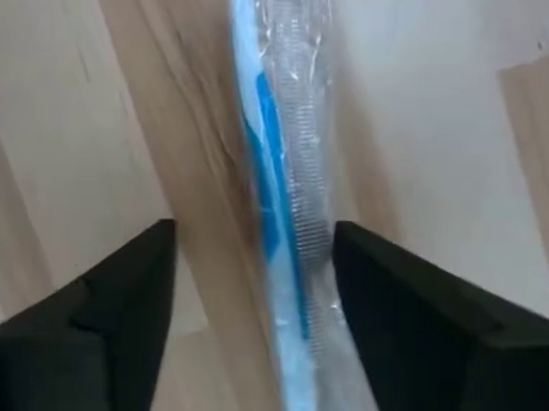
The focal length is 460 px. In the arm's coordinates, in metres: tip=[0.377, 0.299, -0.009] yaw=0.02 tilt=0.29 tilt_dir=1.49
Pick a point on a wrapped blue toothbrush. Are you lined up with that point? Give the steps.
Wrapped blue toothbrush: at (276, 145)
Going straight down, the gripper lands at: (256, 239)
Error right in the image ≈ 0.003 m
Error up in the image ≈ 0.023 m
Image right, in the arm's axes = (cos(yaw), sin(yaw)) = (cos(0.02), sin(0.02)) = (1.000, 0.020)
Image up, in the arm's axes = (-sin(yaw), cos(yaw)) = (-0.020, 1.000)
Move = error right × image right + error up × image up = 0.003 × (1.000, 0.020) + 0.023 × (-0.020, 1.000) = (0.003, 0.023) m
New position = tip + move = (0.377, 0.299) + (0.003, 0.023) = (0.380, 0.322) m
Distance to move = √(0.003² + 0.023²) = 0.023 m
Lined up (within 0.02 m)? 0.023 ≥ 0.02, so no
